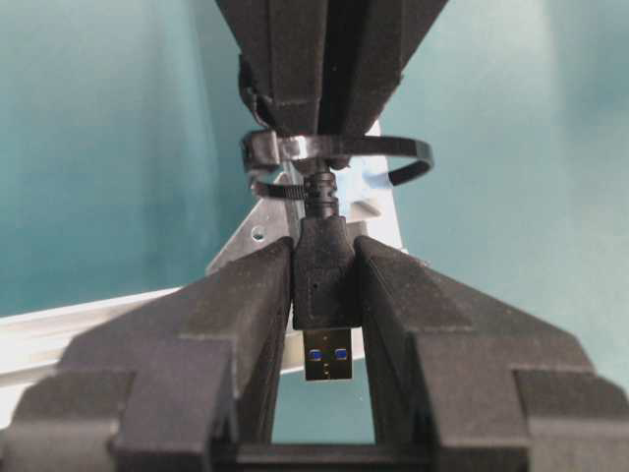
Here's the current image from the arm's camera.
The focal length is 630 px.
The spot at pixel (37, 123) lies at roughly 8.2 inches from the camera.
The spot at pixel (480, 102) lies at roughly 9.0 inches from the camera.
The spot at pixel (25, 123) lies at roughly 8.2 inches from the camera.
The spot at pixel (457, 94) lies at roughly 9.0 inches from the camera.
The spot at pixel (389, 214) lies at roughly 7.4 inches from the camera.
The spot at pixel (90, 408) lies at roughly 3.5 inches from the camera.
